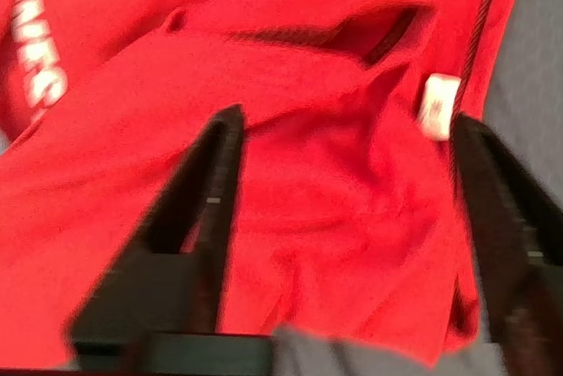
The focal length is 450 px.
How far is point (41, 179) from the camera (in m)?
0.189
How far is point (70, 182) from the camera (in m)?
0.185
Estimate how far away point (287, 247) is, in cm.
19.5
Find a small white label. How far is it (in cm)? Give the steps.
Location: (439, 105)
Endpoints: (430, 138), (444, 74)
Span in the image = √((444 - 430)² + (138 - 74)²) = 66 px
Real span ≈ 2.8 cm
Distance = focal length · real span / span in the image = 450 · 2.8 / 66 = 19.1 cm
